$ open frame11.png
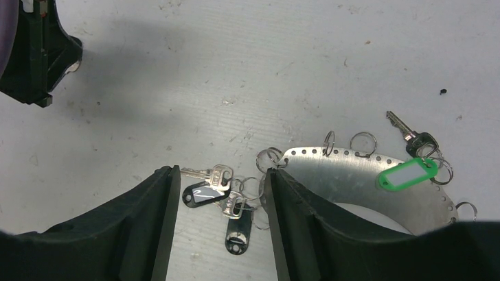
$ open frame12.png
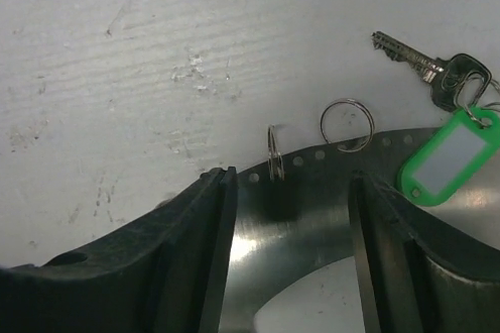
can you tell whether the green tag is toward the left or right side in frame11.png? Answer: right
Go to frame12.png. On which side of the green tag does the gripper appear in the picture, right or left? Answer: left
